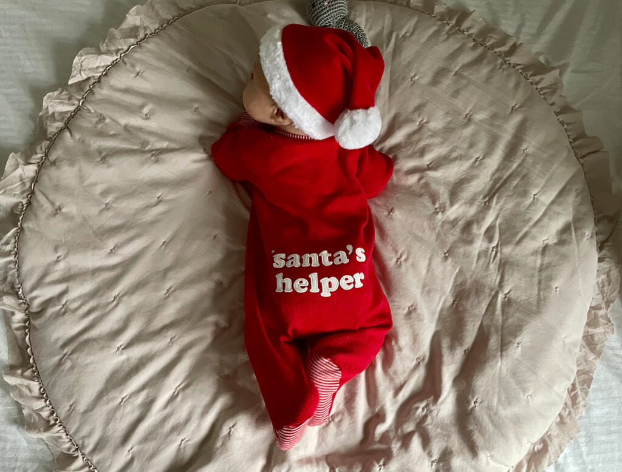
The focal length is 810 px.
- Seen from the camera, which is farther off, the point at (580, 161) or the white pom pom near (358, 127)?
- the point at (580, 161)
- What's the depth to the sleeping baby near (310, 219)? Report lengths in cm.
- 108.3 cm
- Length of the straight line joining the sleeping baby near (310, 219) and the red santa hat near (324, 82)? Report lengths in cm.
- 19.1 cm
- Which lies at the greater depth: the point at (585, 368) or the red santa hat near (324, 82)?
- the point at (585, 368)
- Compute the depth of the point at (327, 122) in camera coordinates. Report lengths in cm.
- 102.2 cm
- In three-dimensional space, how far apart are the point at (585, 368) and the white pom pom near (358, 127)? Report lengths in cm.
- 49.7 cm
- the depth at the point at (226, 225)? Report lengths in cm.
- 115.2 cm
